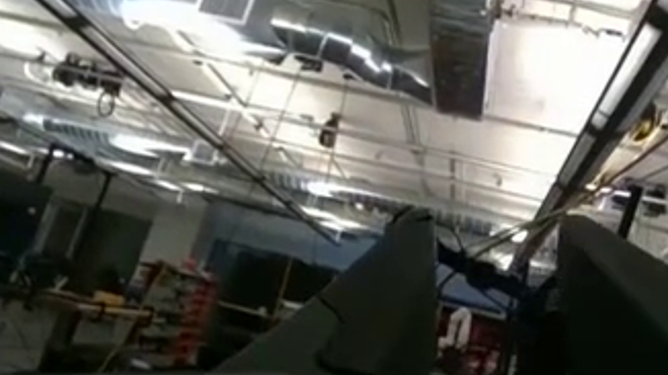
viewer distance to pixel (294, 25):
352 cm
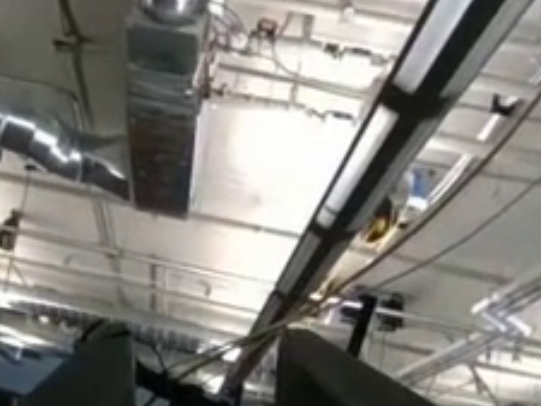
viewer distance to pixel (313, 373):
9 cm
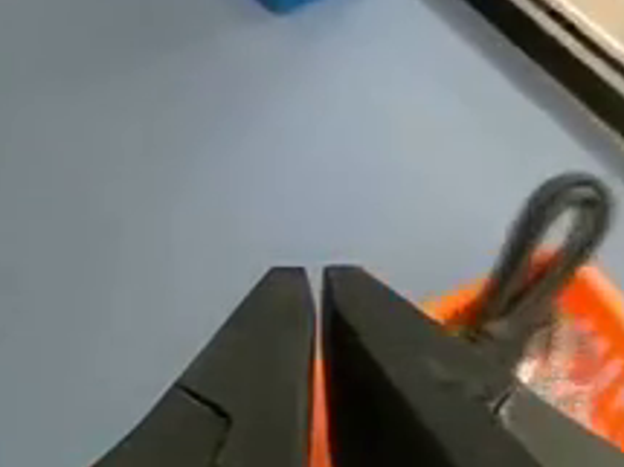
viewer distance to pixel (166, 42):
41 cm
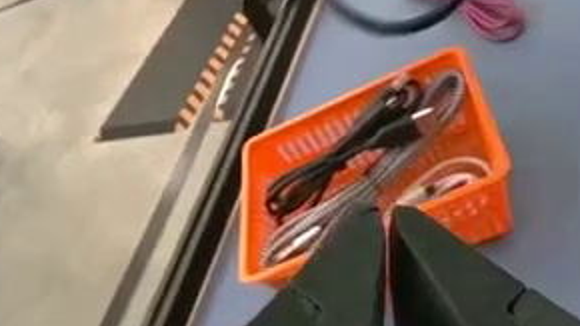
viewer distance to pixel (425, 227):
10 cm
